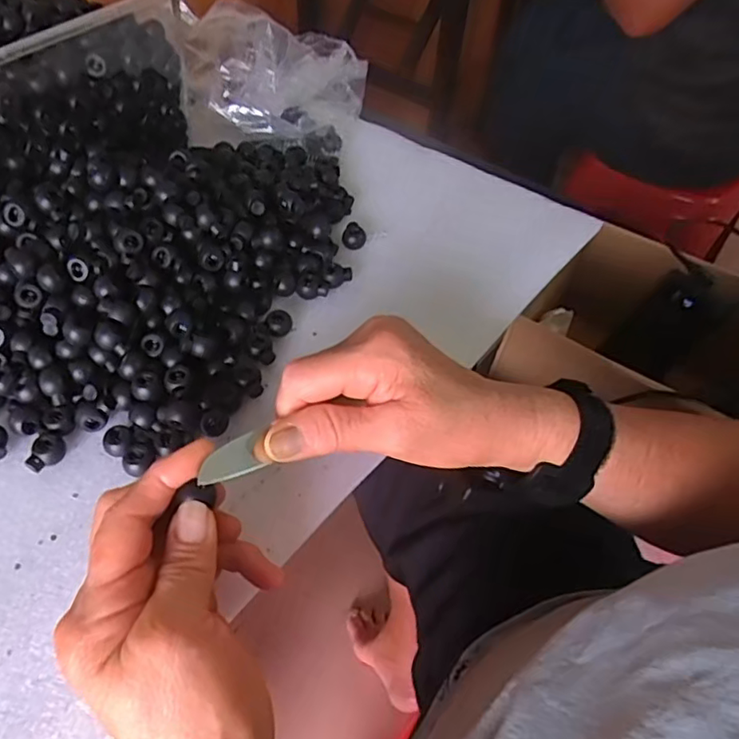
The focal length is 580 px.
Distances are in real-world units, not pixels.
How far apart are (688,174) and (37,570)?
123.0 centimetres

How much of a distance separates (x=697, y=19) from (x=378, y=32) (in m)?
0.57

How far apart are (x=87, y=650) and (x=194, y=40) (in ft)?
1.62

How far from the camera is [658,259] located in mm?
726

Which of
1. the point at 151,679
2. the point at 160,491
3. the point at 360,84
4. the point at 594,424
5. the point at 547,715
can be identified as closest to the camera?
the point at 151,679

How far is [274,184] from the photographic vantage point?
42.8cm

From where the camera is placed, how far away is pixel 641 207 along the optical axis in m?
1.12

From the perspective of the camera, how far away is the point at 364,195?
476mm

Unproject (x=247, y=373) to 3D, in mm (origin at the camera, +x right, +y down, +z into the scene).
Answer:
(-75, 2, 348)

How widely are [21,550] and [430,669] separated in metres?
0.34

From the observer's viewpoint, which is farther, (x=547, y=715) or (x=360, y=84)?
(x=360, y=84)

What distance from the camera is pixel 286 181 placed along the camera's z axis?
16.91 inches

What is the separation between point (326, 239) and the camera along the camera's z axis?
0.42 m

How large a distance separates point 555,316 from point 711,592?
56.4cm

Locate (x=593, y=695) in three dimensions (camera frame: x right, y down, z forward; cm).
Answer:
(9.5, 14.1, 26.0)

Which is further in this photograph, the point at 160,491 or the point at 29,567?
the point at 29,567

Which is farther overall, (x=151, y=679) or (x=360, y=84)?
(x=360, y=84)

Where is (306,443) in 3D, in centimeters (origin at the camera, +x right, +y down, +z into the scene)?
(-3.1, 3.5, 27.4)

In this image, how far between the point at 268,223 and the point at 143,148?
0.11m

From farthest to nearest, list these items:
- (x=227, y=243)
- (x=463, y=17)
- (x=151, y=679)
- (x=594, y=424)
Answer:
(x=463, y=17)
(x=227, y=243)
(x=594, y=424)
(x=151, y=679)

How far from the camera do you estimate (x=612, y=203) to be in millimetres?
1123

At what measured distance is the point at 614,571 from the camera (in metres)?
0.47

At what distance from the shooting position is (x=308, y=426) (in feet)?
0.90
